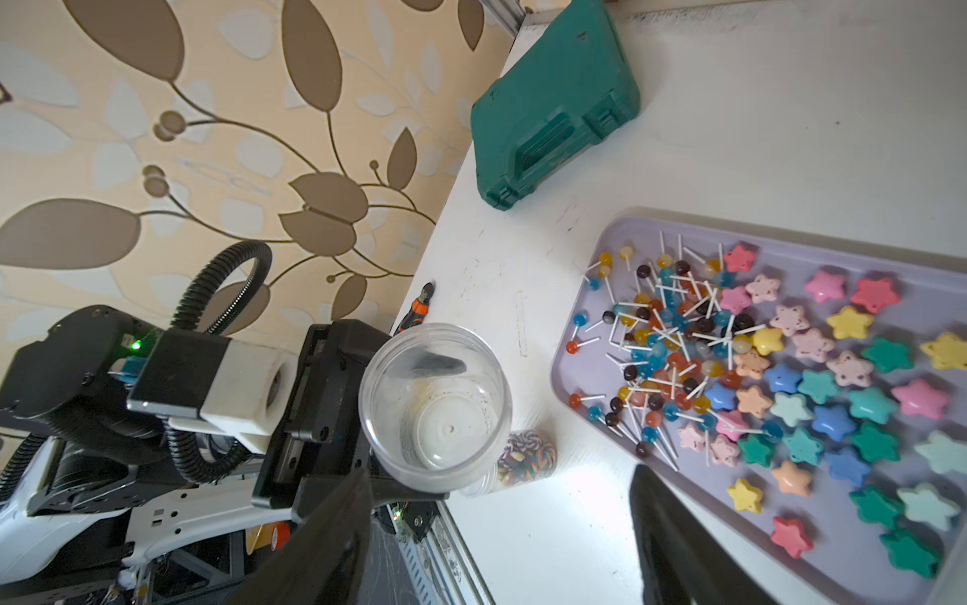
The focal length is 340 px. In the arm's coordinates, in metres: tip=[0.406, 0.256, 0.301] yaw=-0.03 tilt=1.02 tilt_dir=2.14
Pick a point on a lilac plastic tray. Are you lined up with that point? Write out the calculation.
Lilac plastic tray: pixel (847, 568)
Spot straight below the gripper: (715, 441)
Offset right in the picture ≈ 0.064 m
Offset up in the picture ≈ -0.073 m
Picture right, in the arm's axes = (cos(yaw), sin(yaw)) = (cos(-0.03), sin(-0.03)) = (1.000, -0.030)
Picture up, in the arm's axes = (-sin(yaw), cos(yaw)) = (0.030, 1.000)
Move = offset right × picture right + offset up × picture up = 0.064 × (1.000, -0.030) + (-0.073) × (0.030, 1.000) = (0.062, -0.075) m
Target = tip + move = (0.406, 0.256) + (0.062, -0.075) = (0.468, 0.181) m
Distance to move = √(0.062² + (-0.075)²) = 0.097 m
Lined up (within 0.02 m)? 0.097 ≥ 0.02, so no
